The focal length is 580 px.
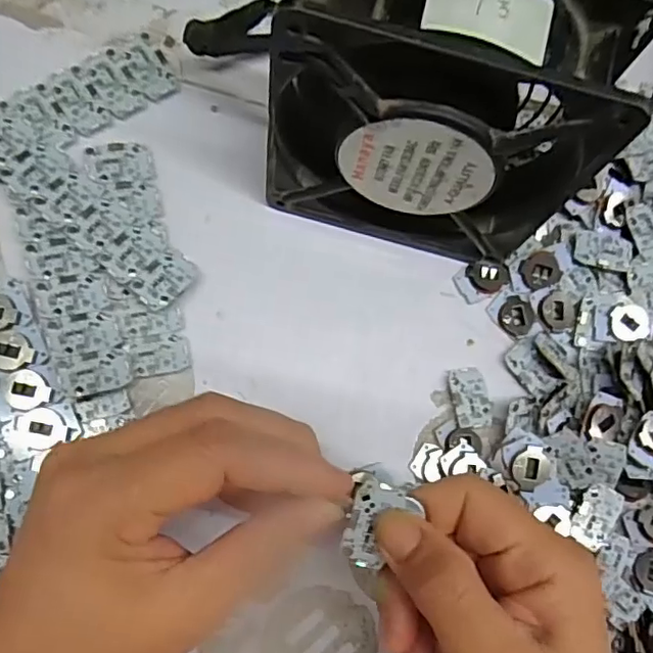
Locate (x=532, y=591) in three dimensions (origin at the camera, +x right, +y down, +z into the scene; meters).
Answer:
(0.068, 0.087, 0.178)

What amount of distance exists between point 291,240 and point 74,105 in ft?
0.383

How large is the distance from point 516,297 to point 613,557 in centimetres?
13.4

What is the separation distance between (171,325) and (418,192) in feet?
0.403

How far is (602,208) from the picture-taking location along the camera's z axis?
0.317 m

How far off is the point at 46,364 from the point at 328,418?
129 mm

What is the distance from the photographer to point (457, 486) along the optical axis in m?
0.199

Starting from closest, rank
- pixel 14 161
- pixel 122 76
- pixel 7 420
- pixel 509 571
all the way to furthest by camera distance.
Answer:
1. pixel 509 571
2. pixel 7 420
3. pixel 14 161
4. pixel 122 76

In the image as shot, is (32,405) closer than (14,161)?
Yes

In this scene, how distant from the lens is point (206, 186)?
29.7cm

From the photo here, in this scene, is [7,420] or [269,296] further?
[269,296]

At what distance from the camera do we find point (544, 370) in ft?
0.965

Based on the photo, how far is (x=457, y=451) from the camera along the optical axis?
0.272m

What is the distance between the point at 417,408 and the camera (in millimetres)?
285

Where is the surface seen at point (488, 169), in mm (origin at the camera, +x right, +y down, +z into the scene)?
(61, -56, 234)

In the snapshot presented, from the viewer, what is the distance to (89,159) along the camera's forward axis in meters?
0.284

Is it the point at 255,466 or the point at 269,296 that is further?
the point at 269,296

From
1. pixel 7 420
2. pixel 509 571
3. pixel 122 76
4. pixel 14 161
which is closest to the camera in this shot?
pixel 509 571

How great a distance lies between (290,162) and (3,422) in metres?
0.168

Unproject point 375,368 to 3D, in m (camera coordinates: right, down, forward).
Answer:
(0.024, 0.023, 0.286)

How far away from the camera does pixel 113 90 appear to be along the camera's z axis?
0.973 ft

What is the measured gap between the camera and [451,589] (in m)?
0.171

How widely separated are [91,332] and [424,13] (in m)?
0.173
